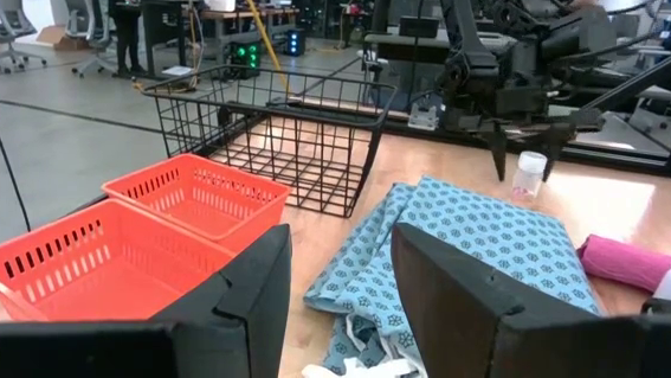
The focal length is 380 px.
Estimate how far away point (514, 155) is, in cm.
69.2
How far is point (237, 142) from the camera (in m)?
0.665
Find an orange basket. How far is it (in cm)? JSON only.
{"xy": [108, 264], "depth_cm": 35.9}
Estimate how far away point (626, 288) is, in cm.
37.1
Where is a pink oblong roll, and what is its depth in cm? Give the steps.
Pixel: (615, 261)
Edge pixels: (618, 281), (628, 245)
Apparent span = sqrt((628 - 618)^2 + (281 - 245)^2) = 37 px
True span: about 3.7 cm
Depth = focal length * true span / apparent span = 380 * 3.7 / 37 = 38.0 cm
